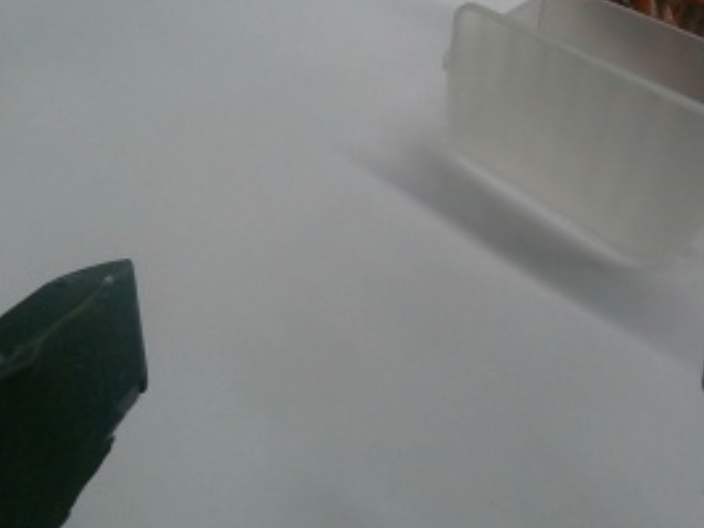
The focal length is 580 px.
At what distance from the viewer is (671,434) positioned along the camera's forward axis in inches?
8.28

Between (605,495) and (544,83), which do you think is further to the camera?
(544,83)

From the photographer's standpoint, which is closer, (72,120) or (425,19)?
(72,120)

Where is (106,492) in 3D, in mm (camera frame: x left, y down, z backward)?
(88, 82, -211)

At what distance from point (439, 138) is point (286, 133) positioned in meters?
0.086

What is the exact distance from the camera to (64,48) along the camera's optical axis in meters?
0.389

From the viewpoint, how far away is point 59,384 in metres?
0.068

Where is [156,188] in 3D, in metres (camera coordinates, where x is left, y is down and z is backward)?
(0.102, -0.040, -0.302)

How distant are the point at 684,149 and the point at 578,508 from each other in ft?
0.430

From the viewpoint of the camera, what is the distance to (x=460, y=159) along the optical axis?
0.981ft

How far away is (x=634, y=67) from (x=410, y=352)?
0.189m

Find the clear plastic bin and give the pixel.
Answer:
(620, 138)

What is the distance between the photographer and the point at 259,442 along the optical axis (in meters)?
0.219

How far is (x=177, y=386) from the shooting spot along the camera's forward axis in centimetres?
23.4

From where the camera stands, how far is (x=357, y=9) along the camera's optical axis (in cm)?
40.6

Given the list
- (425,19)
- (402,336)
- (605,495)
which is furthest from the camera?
(425,19)

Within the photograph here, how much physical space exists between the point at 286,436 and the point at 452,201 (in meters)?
0.139

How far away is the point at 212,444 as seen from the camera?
0.220m
